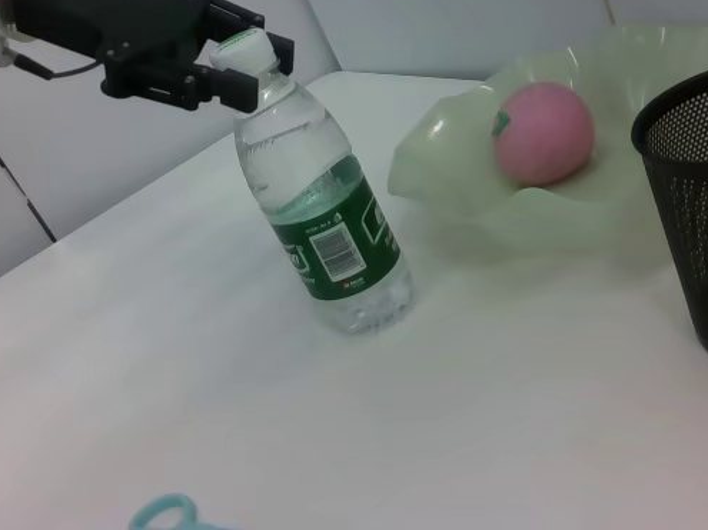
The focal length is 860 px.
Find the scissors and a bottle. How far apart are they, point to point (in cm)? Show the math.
Scissors: pixel (168, 502), depth ≈ 43.6 cm
Bottle: pixel (301, 169), depth ≈ 45.0 cm
Difference across the image ≈ 17.9 cm
Depth difference = 45.0 − 43.6 = 1.4 cm
Distance = √(difference across the image² + depth difference²) = √(17.9² + 1.4²) = 18.0 cm
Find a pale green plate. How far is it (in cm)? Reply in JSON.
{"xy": [444, 169], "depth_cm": 57.3}
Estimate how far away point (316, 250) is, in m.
0.47
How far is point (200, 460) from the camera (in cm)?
45.7
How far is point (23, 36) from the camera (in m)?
0.49
